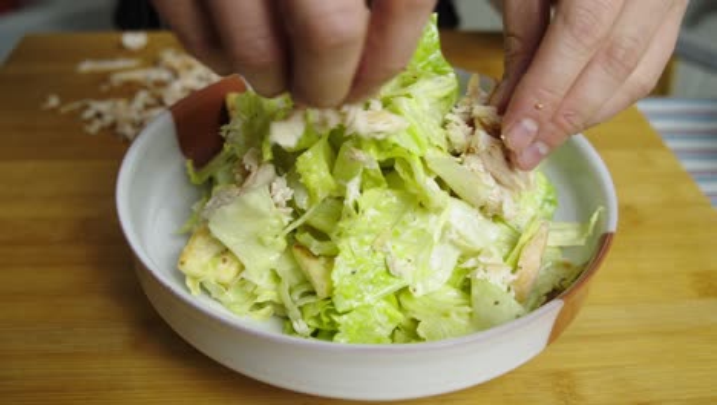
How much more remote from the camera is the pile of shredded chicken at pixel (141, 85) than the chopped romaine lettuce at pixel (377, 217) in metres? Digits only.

0.195

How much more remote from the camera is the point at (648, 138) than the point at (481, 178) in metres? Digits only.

0.141

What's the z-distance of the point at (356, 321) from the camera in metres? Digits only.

0.422

